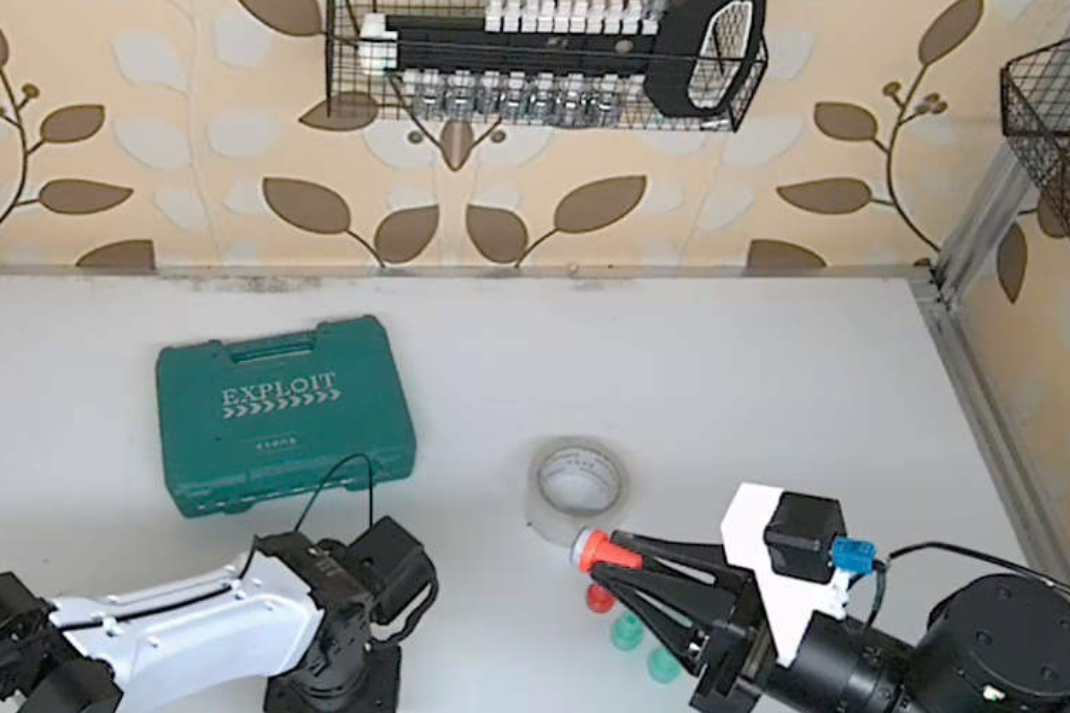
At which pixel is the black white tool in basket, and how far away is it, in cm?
(695, 50), 85.3 cm
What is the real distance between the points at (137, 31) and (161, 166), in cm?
16.8
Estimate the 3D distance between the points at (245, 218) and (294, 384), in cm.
25.0
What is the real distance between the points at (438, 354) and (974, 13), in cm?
62.1
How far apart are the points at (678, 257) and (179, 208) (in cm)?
59.0
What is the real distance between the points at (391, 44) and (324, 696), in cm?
50.7
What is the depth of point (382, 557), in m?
0.734
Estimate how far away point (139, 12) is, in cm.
100.3
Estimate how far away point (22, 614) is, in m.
0.491
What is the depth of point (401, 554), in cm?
73.4
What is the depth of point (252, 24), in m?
1.012
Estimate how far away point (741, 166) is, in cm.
114.3
